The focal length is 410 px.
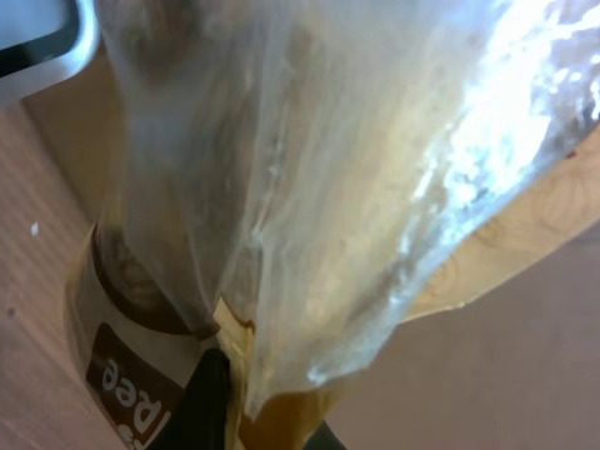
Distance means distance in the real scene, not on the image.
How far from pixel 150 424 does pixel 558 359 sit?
28.6cm

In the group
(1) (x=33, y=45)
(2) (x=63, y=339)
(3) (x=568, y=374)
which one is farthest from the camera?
(3) (x=568, y=374)

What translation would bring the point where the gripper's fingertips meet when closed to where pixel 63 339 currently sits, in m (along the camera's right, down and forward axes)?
(-0.120, 0.029, 0.116)

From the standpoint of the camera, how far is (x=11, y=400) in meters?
0.18

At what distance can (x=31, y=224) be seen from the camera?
19.9 centimetres

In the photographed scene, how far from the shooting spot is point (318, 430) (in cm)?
6.0

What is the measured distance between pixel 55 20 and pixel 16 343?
0.492ft

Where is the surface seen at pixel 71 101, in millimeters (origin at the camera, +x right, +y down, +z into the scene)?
(-127, -69, 213)

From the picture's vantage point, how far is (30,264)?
195mm

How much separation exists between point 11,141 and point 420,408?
34.2 cm

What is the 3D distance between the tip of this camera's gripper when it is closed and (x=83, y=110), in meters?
0.19

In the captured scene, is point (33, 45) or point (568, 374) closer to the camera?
point (33, 45)

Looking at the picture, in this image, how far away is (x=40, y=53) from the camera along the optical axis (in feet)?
0.38

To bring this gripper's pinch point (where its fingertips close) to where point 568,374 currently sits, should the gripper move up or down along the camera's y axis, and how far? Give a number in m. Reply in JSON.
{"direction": "down", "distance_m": 0.069}

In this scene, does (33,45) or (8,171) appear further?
(8,171)

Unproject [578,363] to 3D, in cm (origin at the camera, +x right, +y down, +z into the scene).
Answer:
(18.6, 9.3, 29.1)

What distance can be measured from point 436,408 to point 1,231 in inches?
12.92

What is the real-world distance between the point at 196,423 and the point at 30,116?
8.42 inches

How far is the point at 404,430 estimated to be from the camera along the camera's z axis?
35.9cm

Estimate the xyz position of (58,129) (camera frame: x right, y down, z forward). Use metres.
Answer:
(-0.140, -0.055, 0.220)

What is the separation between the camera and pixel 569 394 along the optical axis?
312 mm

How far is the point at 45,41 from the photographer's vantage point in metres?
0.12

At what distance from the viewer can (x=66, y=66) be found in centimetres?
12.3

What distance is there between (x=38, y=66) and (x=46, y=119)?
0.12m

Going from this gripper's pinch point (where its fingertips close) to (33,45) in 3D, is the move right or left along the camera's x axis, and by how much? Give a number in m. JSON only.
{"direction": "left", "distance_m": 0.071}

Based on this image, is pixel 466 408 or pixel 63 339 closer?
pixel 63 339

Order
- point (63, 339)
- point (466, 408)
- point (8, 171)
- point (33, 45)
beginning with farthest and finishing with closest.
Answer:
point (466, 408)
point (63, 339)
point (8, 171)
point (33, 45)
